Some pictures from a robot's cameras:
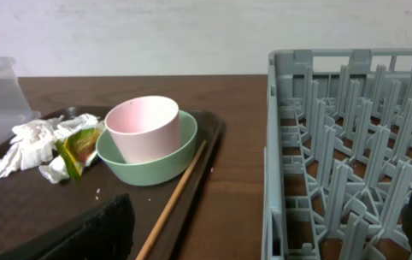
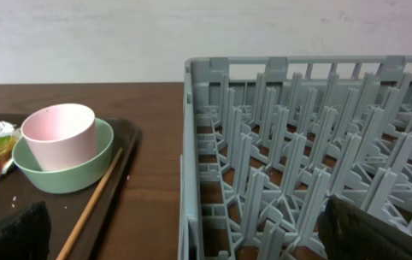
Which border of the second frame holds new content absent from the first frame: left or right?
Right.

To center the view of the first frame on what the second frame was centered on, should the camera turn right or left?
Right.

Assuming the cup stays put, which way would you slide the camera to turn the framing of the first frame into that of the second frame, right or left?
Right.

